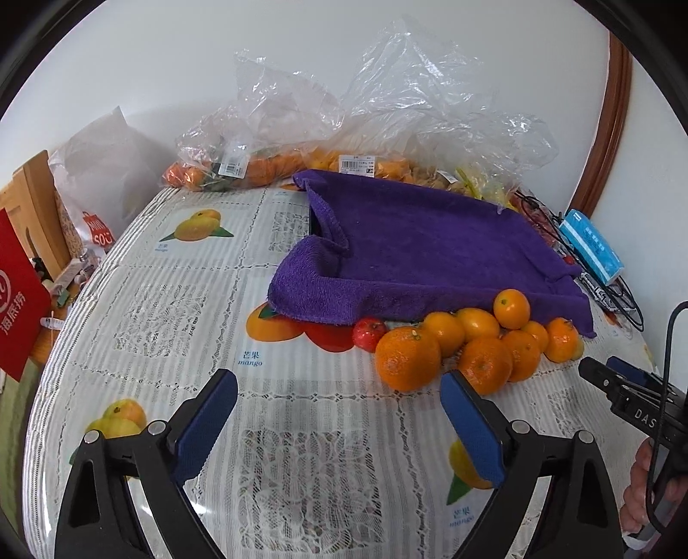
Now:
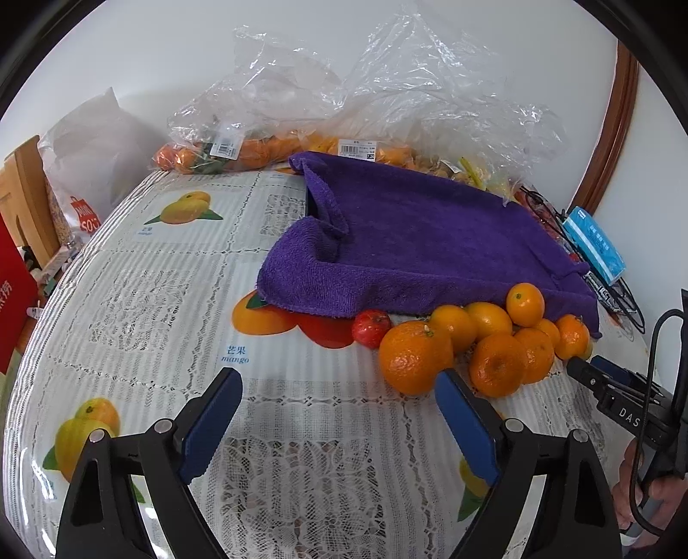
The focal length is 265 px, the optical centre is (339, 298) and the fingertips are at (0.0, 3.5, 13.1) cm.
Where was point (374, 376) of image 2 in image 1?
[371, 376]
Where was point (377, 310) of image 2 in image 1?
[373, 318]
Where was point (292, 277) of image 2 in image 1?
[299, 291]
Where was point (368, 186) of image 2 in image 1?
[367, 201]
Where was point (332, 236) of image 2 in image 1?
[333, 251]
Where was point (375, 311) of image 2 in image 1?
[371, 319]
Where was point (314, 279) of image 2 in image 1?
[318, 292]
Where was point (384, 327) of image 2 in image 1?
[379, 333]
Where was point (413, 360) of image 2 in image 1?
[403, 361]
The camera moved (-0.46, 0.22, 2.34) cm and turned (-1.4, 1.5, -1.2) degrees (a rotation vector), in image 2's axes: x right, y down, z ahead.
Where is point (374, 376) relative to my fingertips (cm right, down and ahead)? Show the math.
Same point in image 1: (371, 376)
Lens distortion: small
Without the rotation = (371, 376) rotated by (1.4, -1.5, 1.2) degrees = (362, 369)
Parallax in x = 362 - 374 = -12 px
Pixels from centre = 362 - 339 = 23 px
Depth = (focal length · move right - pixels from centre · move ahead) / parallax = (265 · (-0.46) - 23 · 2.34) / (-12) = (-121.9 - 53.82) / (-12) = -175.72 / (-12) = 14.6 cm
Right of the camera ≈ 2.0 cm
Down from the camera ≈ 4.5 cm
Offset = (right, down, depth) - fingertips = (2.0, 4.5, 14.6) - (0.0, 3.5, 13.1) = (2.0, 1.0, 1.5) cm
Between the fingers? maybe
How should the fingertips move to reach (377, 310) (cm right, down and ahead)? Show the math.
Same point in image 1: (373, 318)
Lens distortion: small
Without the rotation = (373, 318) rotated by (1.4, -1.5, 1.2) degrees = (366, 312)
Parallax in x = 366 - 377 = -11 px
Pixels from centre = 366 - 339 = 27 px
Depth = (focal length · move right - pixels from centre · move ahead) / parallax = (265 · (-0.46) - 27 · 2.34) / (-11) = (-121.9 - 63.18) / (-11) = -185.08 / (-11) = 16.8 cm
Right of the camera = (x - centre x) · depth / focal length = (377 - 339) · 16.8 / 265 = 2.4 cm
Down from the camera = (y - centre y) · depth / focal length = (310 - 298) · 16.8 / 265 = 0.8 cm
Offset = (right, down, depth) - fingertips = (2.4, 0.8, 16.8) - (0.0, 3.5, 13.1) = (2.4, -2.7, 3.7) cm
Between the fingers? no
